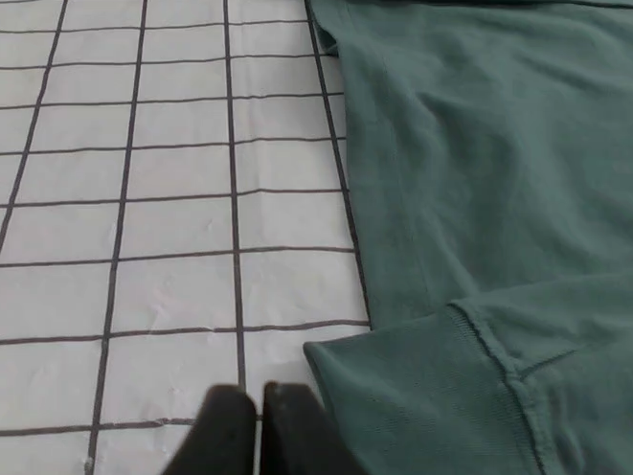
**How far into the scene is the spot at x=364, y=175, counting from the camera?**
The depth is 37.2 cm.

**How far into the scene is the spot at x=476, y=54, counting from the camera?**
The depth is 45.2 cm.

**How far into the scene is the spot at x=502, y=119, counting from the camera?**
The depth is 40.7 cm.

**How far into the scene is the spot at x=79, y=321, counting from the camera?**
The depth is 30.2 cm.

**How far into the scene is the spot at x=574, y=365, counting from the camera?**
The depth is 29.2 cm.

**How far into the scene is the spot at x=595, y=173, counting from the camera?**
The depth is 37.8 cm.

